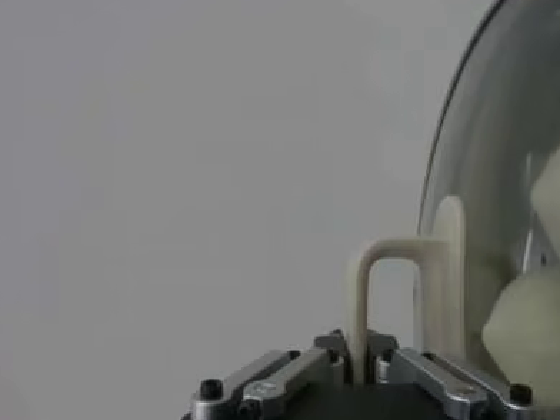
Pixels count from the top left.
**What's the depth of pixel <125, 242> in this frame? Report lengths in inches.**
19.1

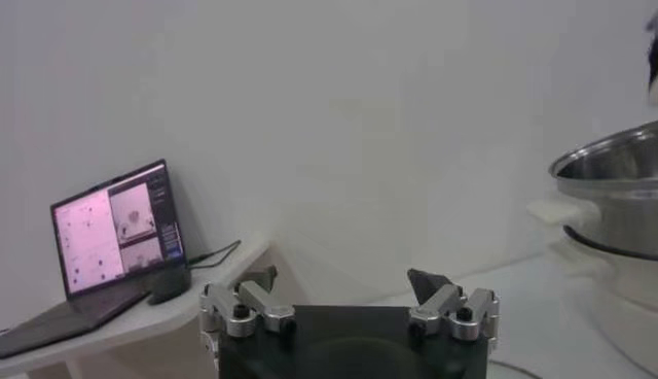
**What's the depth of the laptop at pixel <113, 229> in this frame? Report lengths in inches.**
31.0

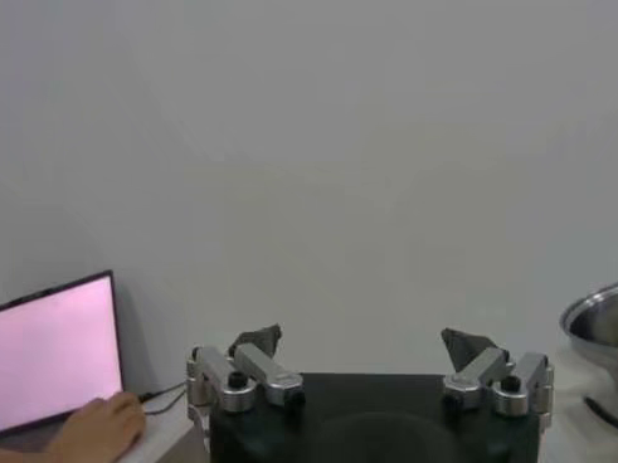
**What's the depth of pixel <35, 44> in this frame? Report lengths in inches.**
33.4

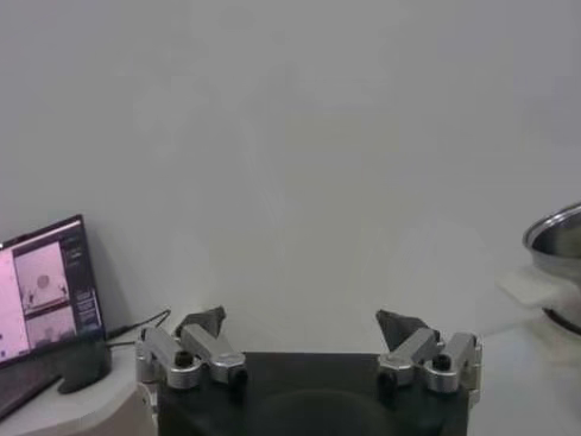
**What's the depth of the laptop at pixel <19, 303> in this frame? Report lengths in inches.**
29.8

